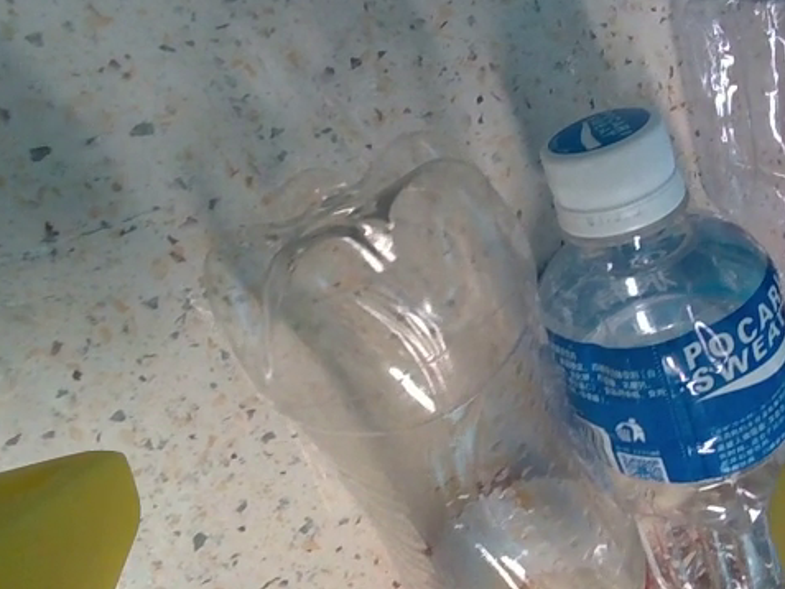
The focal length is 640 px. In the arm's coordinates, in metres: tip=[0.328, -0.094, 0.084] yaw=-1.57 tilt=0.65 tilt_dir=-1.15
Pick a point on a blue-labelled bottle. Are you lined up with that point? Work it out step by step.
Blue-labelled bottle: at (665, 352)
Where the gripper would land, going straight down: (277, 340)
Error right in the picture ~ 0.072 m
Error up in the picture ~ 0.000 m
Picture right, in the arm's axes = (cos(yaw), sin(yaw)) = (cos(-1.57), sin(-1.57)) = (0.001, -1.000)
Picture up, in the arm's axes = (-sin(yaw), cos(yaw)) = (1.000, 0.001)
Move = error right * picture right + error up * picture up = 0.072 * (0.001, -1.000) + 0.000 * (1.000, 0.001) = (0.000, -0.072) m
Goal = tip + move = (0.328, -0.094) + (0.000, -0.072) = (0.328, -0.166) m
Distance to move = sqrt(0.000**2 + (-0.072)**2) = 0.072 m
Lined up (within 0.02 m)? 0.072 >= 0.02, so no
